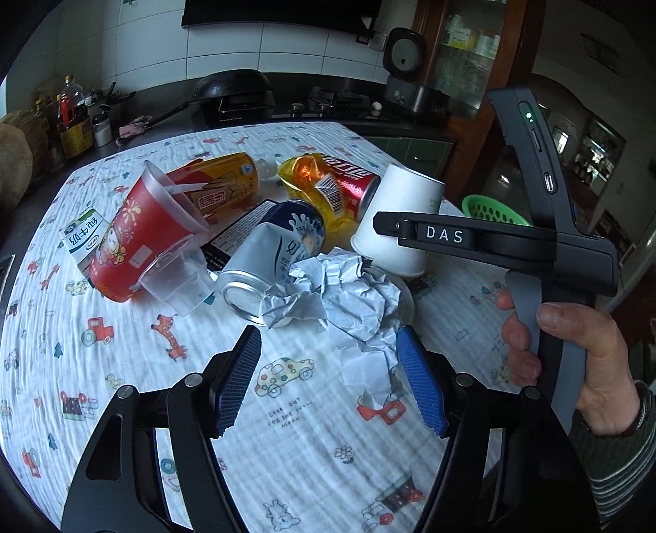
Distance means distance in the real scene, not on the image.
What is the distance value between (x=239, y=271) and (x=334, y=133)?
1.793ft

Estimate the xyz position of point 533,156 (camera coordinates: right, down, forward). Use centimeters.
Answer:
(10.2, -5.4, 8.8)

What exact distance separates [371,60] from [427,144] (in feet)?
2.05

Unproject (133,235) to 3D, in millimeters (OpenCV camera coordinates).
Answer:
(-157, -23, 156)

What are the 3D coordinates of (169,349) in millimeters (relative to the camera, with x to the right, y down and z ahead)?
(-136, 71, 174)

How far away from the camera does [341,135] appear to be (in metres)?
0.59

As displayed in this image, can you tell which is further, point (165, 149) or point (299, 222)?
point (165, 149)

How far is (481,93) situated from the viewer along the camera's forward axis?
0.87 m

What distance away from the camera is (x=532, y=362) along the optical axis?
10.9 centimetres

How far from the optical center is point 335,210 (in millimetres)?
265

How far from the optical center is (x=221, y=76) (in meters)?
0.63

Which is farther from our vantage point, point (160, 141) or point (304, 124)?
point (304, 124)

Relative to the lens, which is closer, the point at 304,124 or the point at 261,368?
the point at 261,368

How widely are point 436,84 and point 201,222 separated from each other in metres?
1.49

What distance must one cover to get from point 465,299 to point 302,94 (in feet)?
3.94

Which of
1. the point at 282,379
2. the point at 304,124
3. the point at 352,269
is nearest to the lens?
the point at 352,269

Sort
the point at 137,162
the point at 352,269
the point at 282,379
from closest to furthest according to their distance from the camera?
1. the point at 352,269
2. the point at 282,379
3. the point at 137,162

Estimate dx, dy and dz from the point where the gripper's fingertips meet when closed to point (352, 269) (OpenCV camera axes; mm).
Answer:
(14, -32, 22)

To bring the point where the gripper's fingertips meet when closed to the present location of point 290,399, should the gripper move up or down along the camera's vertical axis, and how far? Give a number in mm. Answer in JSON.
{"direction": "down", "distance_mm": 67}

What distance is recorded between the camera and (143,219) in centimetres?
15.6

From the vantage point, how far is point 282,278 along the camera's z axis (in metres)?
0.17

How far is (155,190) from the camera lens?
153 mm

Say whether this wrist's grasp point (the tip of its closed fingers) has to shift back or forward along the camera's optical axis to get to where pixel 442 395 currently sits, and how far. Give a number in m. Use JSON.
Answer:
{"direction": "back", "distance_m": 0.065}

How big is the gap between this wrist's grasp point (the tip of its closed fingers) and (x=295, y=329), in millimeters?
89

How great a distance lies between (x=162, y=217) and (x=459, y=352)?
0.952ft

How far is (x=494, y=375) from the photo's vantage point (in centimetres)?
20.0

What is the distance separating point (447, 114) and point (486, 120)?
23.4 centimetres
